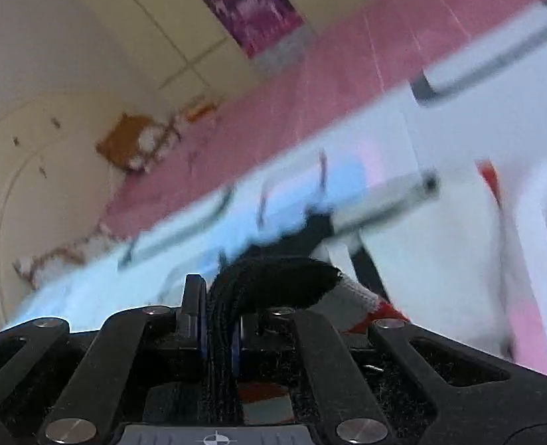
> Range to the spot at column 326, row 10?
approx. 250.8 cm
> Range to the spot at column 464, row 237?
approx. 40.2 cm
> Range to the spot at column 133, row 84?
approx. 266.0 cm
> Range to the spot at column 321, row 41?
approx. 199.8 cm
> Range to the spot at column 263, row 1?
approx. 251.2 cm
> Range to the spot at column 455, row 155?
approx. 50.3 cm
